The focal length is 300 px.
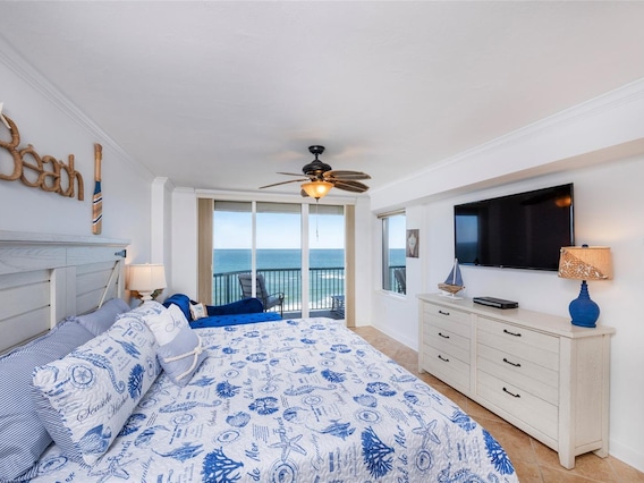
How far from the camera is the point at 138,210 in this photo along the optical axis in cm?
346

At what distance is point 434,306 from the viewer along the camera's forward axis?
3345mm

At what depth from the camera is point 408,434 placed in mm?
1286

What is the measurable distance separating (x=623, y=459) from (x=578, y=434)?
1.27 feet

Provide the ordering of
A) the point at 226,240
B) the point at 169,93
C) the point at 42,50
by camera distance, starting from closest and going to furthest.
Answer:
the point at 42,50 < the point at 169,93 < the point at 226,240

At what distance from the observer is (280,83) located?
1.74 metres

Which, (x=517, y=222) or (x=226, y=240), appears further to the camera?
(x=226, y=240)

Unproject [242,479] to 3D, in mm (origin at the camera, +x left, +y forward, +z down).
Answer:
(283, 1055, 839)

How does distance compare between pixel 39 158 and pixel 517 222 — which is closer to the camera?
pixel 39 158

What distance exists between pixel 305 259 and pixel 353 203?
4.44ft

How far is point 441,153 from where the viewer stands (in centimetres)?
307

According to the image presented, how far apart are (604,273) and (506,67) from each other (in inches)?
61.6

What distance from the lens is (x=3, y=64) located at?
4.63 ft

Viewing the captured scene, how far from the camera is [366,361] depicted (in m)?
2.05

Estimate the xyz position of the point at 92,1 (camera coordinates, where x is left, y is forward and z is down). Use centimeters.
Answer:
(88, 114, -92)

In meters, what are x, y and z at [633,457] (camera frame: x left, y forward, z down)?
(-2.13, 2.06, 1.48)

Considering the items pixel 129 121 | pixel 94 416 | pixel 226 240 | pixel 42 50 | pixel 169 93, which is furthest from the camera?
pixel 226 240

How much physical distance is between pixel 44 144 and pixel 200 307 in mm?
2488

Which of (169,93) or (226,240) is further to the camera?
(226,240)

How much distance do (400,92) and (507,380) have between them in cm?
240

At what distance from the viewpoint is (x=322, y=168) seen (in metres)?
2.66

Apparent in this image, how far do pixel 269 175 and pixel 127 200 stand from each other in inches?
63.8

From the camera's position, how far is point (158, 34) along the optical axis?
52.2 inches
